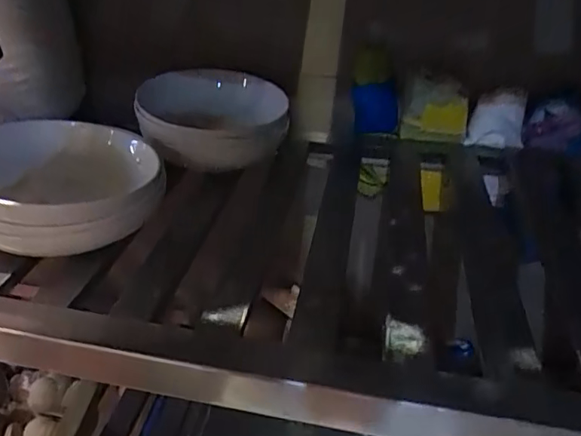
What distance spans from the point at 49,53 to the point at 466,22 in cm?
61.5

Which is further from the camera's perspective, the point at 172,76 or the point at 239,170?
the point at 172,76

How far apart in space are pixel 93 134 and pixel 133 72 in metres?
0.32

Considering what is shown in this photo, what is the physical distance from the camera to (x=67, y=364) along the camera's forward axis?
43.4 cm

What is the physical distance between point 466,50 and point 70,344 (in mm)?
638

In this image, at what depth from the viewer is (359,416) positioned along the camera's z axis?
398mm

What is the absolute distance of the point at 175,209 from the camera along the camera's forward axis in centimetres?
64.3

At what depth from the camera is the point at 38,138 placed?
1.975 ft

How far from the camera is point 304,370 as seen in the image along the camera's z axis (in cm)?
40.4

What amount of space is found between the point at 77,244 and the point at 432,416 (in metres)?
0.34

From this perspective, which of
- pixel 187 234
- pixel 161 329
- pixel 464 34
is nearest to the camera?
pixel 161 329

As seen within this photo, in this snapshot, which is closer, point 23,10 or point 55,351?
point 55,351

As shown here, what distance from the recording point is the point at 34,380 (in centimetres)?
72.6

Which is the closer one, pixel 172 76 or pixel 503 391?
pixel 503 391

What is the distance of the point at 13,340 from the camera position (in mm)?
436

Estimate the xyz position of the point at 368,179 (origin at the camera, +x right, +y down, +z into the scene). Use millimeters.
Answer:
(122, -60, 833)

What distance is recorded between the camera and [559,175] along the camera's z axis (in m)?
0.77

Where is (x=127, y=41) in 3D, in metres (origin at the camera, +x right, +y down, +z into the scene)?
(-0.254, -0.275, 0.802)

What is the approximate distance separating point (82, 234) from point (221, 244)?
28.1 cm

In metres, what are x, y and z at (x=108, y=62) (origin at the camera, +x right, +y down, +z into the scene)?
(-0.316, -0.269, 0.891)

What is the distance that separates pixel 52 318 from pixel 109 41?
542mm

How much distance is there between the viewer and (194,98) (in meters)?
0.77

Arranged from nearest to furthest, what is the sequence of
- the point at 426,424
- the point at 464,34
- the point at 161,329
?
1. the point at 426,424
2. the point at 161,329
3. the point at 464,34
